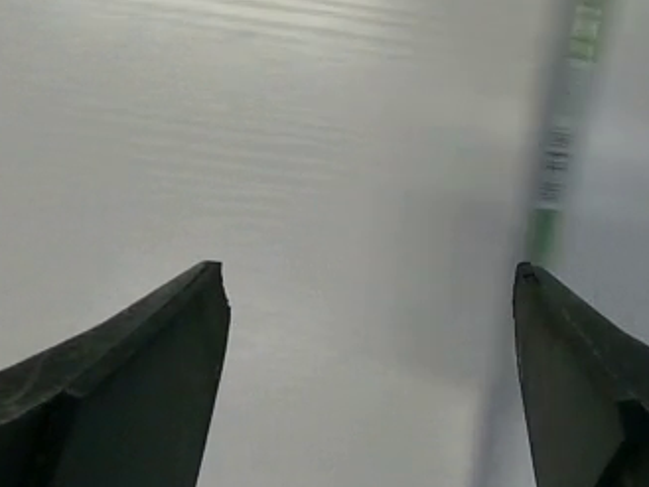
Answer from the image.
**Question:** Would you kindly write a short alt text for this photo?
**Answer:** Two dark gripper fingers over a pale, plain surface, with a blurry thin green and white item at the right.

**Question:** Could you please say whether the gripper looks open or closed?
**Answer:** The gripper is open, with a wide gap between its two fingers.

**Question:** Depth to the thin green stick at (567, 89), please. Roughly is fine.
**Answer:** 9 inches or so.

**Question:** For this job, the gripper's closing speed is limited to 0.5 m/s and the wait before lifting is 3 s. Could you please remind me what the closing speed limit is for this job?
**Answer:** 0.5 m/s

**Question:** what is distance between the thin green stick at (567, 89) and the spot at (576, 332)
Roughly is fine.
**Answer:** About 6 inches.

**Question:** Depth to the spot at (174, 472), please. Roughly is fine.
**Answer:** The depth is 5 inches.

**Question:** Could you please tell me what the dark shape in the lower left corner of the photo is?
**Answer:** A dark gripper finger

